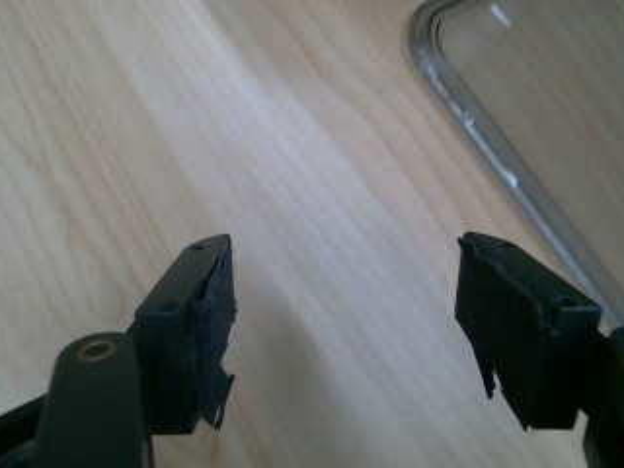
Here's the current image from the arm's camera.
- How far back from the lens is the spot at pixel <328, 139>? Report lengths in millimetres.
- 169 millimetres.
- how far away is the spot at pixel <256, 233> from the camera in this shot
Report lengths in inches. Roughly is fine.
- 6 inches.
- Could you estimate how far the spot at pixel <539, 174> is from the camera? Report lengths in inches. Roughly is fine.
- 8 inches.
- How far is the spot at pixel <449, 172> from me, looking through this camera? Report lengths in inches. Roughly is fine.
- 7 inches.
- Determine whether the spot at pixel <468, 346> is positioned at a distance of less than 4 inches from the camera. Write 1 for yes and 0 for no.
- 0
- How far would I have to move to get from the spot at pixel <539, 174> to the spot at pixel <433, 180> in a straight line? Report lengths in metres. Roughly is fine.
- 0.06 metres.
